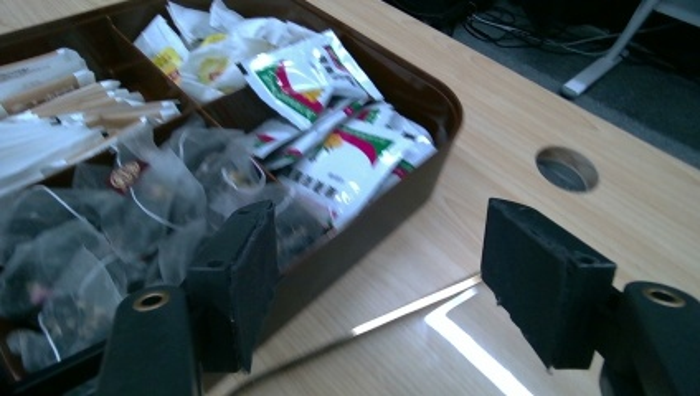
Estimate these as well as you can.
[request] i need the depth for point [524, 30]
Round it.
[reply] I'd estimate 166cm.
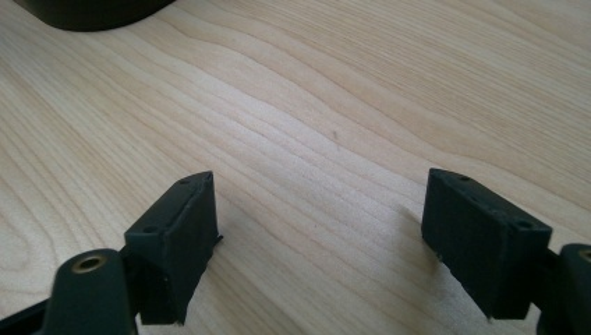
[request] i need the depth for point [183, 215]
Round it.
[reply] I'd estimate 7cm.
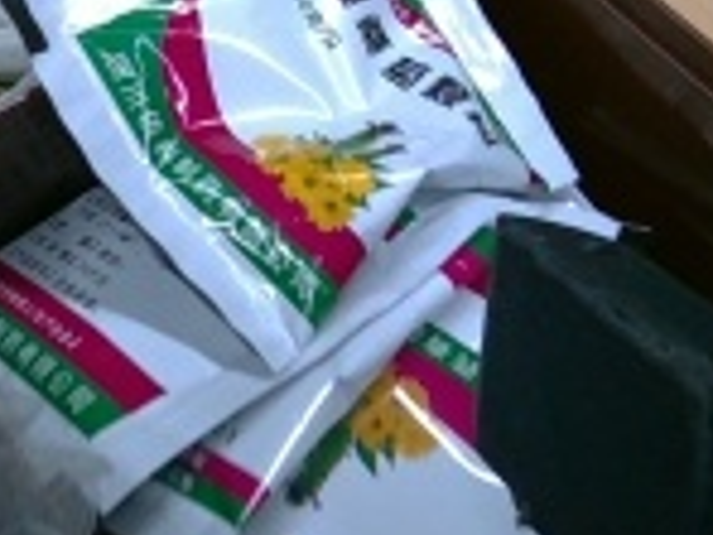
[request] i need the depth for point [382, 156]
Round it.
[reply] I'd estimate 16cm.
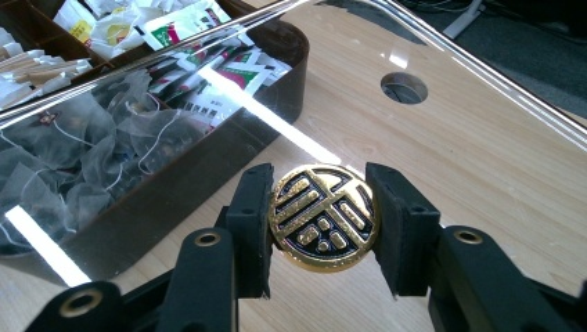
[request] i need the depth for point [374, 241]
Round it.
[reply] I'd estimate 8cm.
